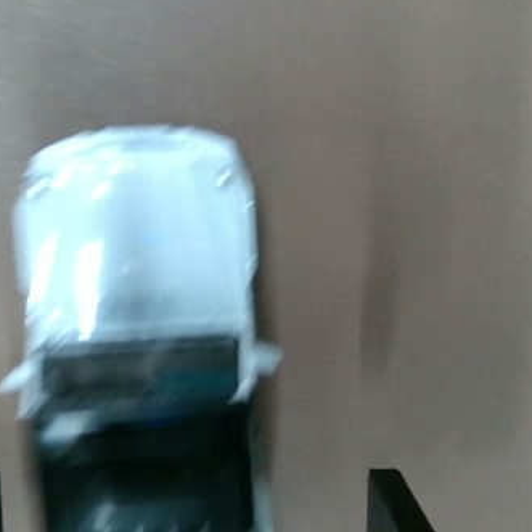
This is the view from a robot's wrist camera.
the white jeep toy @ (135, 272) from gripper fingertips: 6.0 centimetres
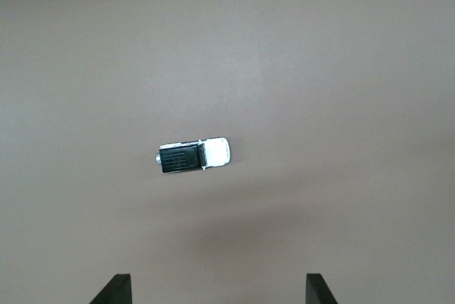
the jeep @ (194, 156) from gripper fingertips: 37.8 centimetres
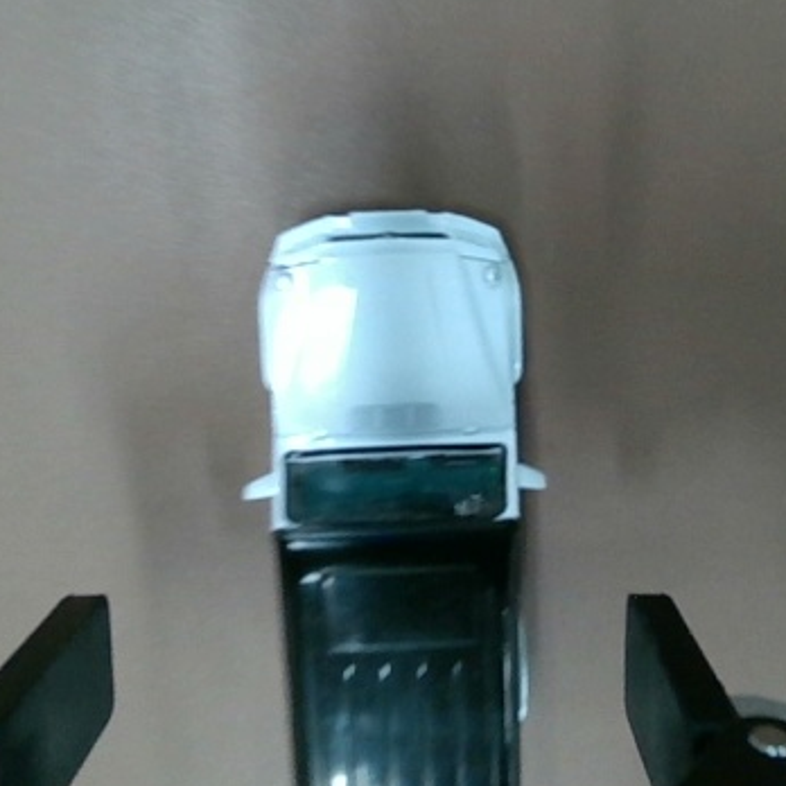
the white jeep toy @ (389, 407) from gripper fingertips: 3.9 centimetres
